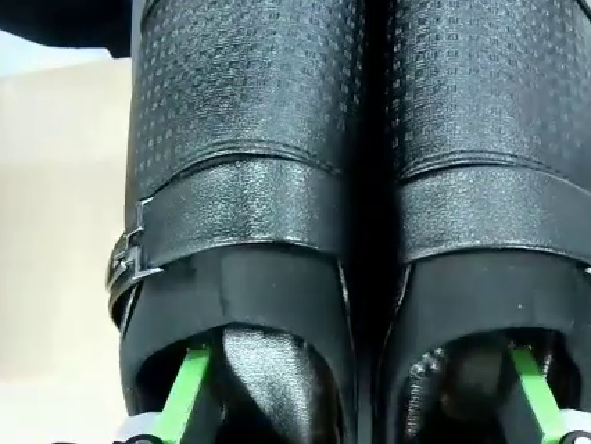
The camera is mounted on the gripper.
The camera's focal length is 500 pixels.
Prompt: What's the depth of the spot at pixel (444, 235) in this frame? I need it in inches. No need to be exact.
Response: That's 4 in.

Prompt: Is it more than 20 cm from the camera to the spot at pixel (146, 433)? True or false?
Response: false

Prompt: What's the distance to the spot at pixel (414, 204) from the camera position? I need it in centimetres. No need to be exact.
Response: Looks like 10 cm.

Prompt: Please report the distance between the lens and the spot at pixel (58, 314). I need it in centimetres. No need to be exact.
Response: 30 cm or so.

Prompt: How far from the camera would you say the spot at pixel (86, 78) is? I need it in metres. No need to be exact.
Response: It's roughly 0.31 m from the lens.

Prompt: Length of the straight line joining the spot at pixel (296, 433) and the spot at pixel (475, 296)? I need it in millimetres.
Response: About 53 mm, straight-line.

